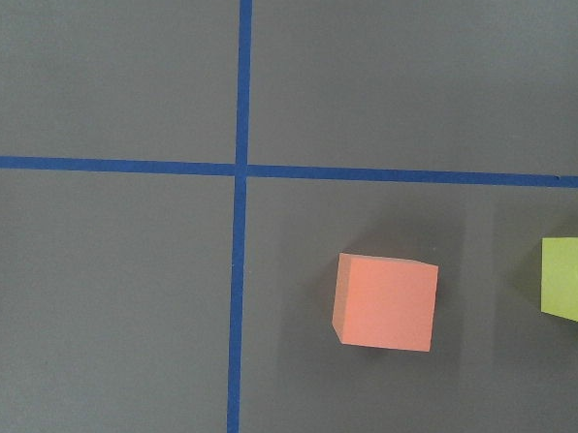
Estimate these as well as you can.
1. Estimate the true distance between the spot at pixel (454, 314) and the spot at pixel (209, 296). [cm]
approximately 20.4 centimetres
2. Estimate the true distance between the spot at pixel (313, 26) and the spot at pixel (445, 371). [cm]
approximately 30.8 centimetres
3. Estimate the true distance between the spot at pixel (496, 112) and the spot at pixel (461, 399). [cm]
approximately 24.2 centimetres
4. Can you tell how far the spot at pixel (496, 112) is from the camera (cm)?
approximately 37.7 centimetres
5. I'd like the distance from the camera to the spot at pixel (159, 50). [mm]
approximately 370 millimetres
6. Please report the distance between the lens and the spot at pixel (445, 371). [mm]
approximately 376 millimetres
